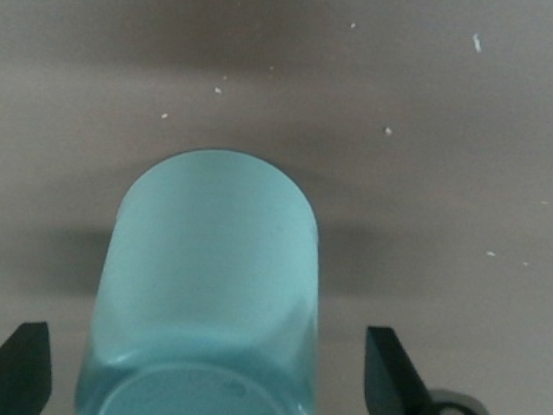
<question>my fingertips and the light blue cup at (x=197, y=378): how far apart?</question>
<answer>5.0 centimetres</answer>
